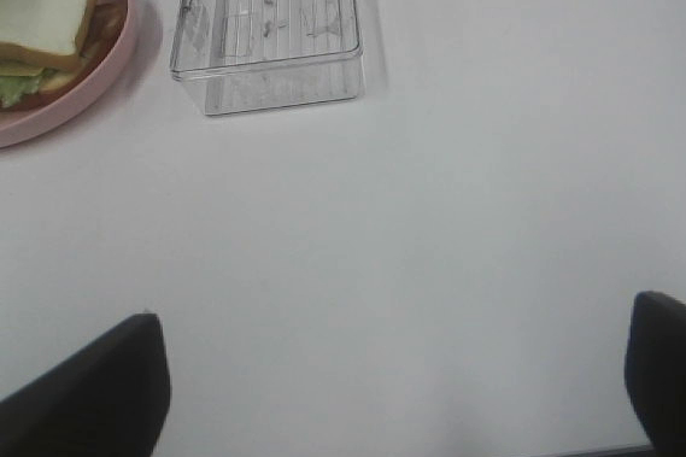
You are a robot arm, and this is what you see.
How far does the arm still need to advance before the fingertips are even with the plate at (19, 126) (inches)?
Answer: 12
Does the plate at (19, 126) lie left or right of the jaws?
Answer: left
